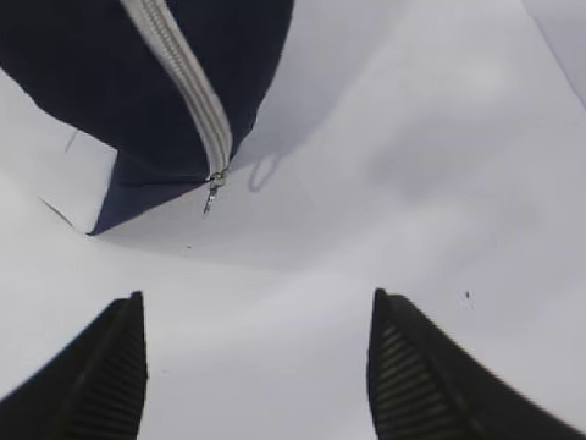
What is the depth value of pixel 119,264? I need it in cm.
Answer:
Approximately 38.9 cm.
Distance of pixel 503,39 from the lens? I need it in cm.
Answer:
I'd say 50.1 cm.
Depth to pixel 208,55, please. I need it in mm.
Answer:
It's roughly 235 mm from the lens.
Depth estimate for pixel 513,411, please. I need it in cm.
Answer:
Looks like 8.0 cm.
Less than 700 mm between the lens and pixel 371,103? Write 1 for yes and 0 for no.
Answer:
1
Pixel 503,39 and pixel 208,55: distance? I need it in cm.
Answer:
Straight line: 34.6 cm.
